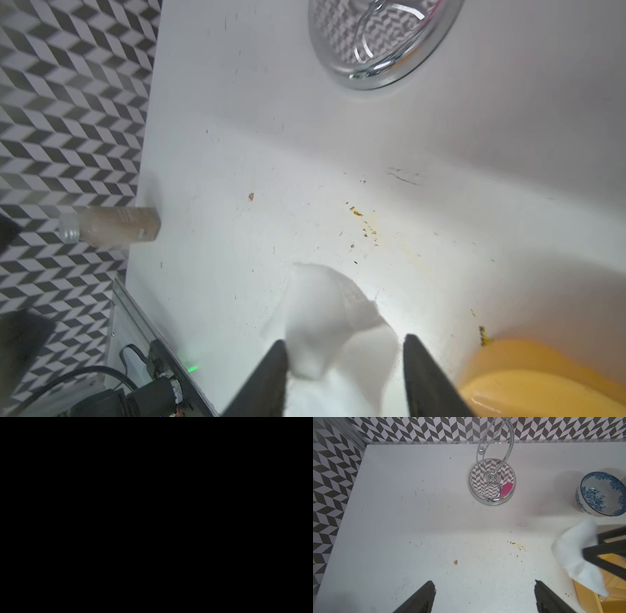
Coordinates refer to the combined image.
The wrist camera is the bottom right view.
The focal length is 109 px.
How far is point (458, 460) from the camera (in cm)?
39.0
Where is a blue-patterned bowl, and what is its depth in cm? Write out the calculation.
Location: (601, 493)
Endpoints: (600, 471), (600, 516)
Size in pixels = 516 - 471 = 45 px
Actual size ~ 12.0 cm
Depth = focal length * actual size / size in pixels = 109 * 12.0 / 45 = 29.1 cm
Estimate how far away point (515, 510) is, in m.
0.326
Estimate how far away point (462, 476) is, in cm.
36.6
